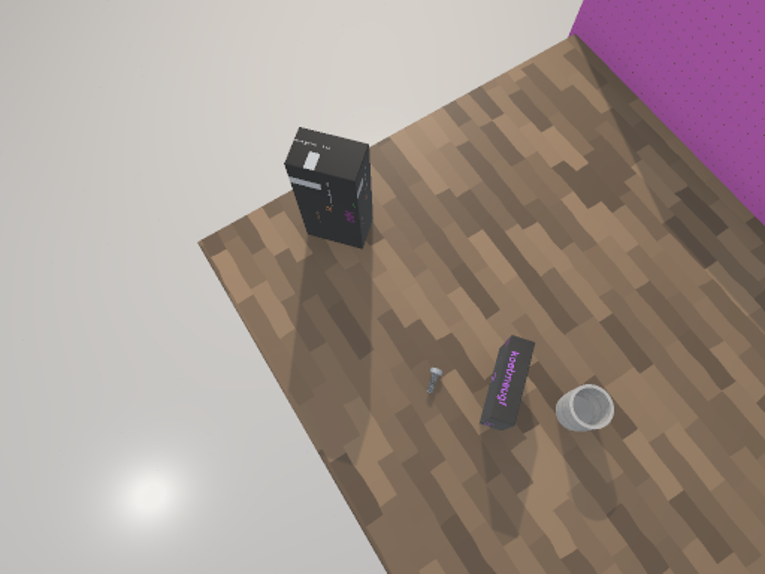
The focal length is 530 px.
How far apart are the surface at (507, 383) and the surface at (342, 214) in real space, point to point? 28 cm
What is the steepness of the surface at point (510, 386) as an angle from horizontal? 0°
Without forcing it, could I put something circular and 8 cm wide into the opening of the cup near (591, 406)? No
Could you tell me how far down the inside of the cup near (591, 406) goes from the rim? 5 cm
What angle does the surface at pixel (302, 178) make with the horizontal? 90°
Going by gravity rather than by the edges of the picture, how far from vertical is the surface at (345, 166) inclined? 90°
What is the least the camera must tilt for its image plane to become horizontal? 19°
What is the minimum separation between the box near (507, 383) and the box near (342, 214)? 23 cm
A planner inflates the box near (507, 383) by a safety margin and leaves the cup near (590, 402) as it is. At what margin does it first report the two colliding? 6 cm
